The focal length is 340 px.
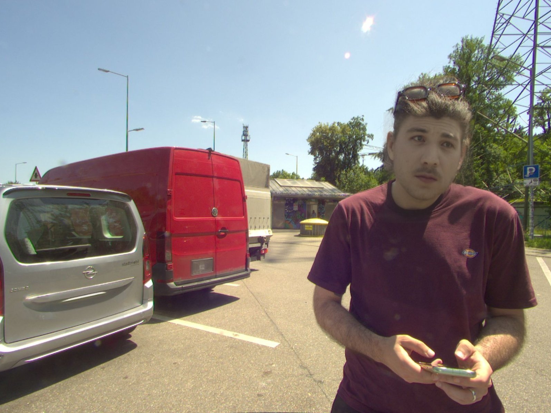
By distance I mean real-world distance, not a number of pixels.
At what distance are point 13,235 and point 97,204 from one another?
32.2 inches

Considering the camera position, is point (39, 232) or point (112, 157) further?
point (112, 157)

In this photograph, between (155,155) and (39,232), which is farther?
(155,155)

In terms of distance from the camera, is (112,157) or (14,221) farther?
(112,157)

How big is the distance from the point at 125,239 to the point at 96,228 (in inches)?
24.4

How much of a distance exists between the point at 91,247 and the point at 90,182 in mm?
3423

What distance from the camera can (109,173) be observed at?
5.75 metres

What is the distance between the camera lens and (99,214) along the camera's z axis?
4.15 m

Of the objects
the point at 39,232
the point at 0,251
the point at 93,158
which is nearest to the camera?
the point at 0,251

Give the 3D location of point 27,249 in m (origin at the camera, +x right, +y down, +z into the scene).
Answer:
(-2.28, 0.37, 2.90)

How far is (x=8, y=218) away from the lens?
2754 millimetres

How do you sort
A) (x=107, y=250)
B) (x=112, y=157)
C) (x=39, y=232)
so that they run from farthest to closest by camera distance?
(x=112, y=157) > (x=107, y=250) > (x=39, y=232)

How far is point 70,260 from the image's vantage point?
3168 millimetres

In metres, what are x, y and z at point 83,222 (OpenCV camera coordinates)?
(-1.95, 0.15, 3.21)

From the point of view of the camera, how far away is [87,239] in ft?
10.9

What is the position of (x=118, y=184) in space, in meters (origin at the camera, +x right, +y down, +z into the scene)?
(-2.77, -0.35, 5.53)

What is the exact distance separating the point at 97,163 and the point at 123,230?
9.42ft

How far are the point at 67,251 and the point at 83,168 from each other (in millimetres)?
3840

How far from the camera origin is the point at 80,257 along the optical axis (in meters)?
3.14

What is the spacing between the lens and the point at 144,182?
203 inches

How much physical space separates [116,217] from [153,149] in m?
1.85

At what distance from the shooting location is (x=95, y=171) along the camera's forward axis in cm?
601

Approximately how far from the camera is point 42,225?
320 centimetres
